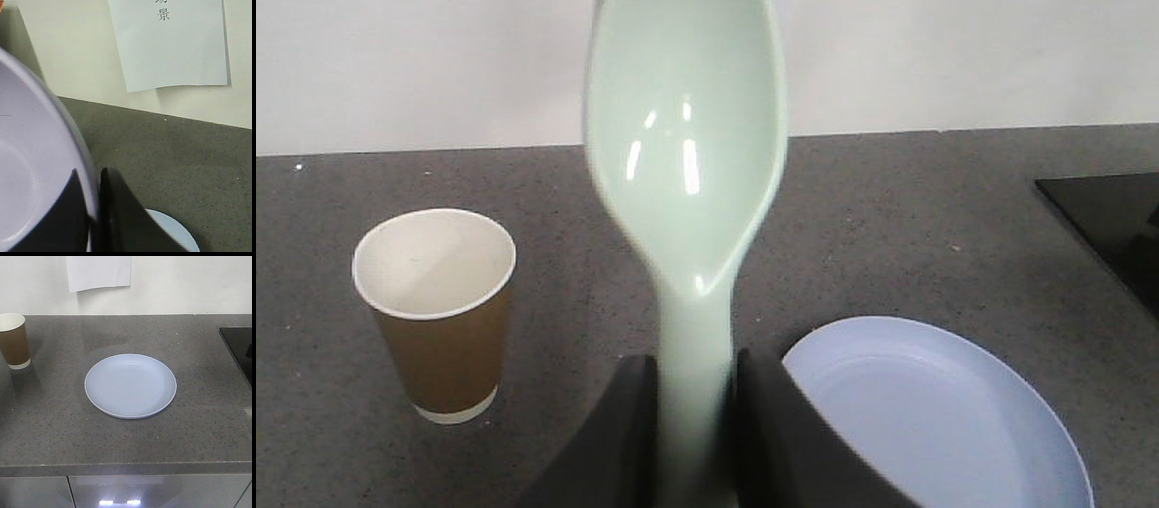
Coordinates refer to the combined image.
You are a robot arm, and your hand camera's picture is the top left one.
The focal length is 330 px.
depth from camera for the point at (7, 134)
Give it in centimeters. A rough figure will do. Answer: 15 centimeters.
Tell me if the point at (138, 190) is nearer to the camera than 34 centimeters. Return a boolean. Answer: False
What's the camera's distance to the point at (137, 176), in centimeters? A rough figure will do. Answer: 67 centimeters.
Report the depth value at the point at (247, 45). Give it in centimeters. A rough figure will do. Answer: 65 centimeters.
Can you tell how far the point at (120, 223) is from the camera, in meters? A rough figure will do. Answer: 0.08 meters.
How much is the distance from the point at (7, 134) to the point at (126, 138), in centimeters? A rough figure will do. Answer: 64 centimeters.
